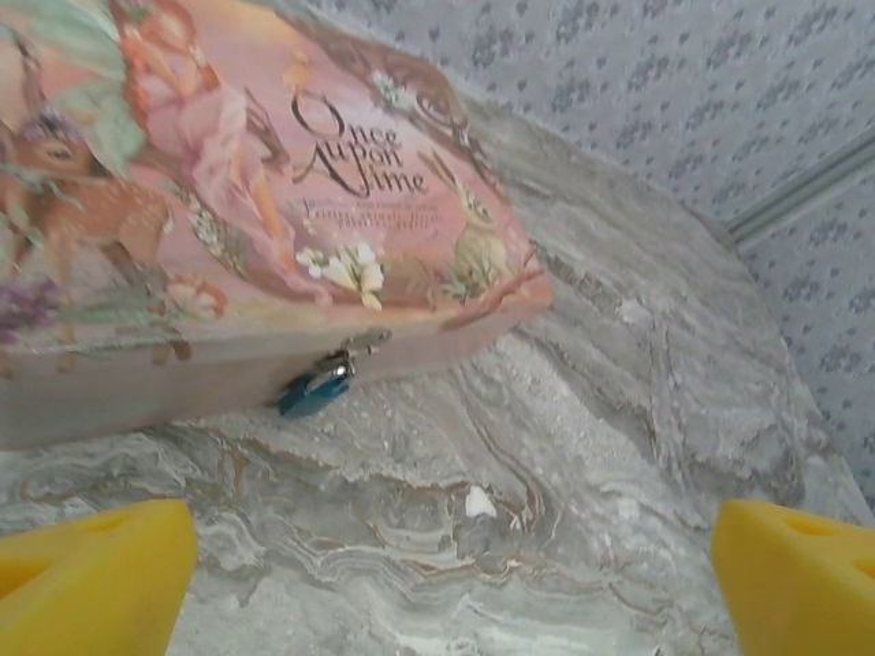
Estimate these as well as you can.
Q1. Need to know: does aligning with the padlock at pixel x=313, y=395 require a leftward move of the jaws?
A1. yes

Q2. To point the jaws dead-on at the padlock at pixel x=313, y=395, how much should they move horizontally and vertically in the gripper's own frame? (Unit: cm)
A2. You'd move 5.6cm left and 5.6cm down.

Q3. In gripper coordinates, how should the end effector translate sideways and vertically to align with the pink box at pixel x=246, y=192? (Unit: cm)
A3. Shift 7.4cm left and 3.0cm up.

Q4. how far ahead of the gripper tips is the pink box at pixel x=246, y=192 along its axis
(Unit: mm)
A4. 131mm or so.

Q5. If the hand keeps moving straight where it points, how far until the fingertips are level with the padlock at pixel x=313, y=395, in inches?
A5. Estimated 5.0in.

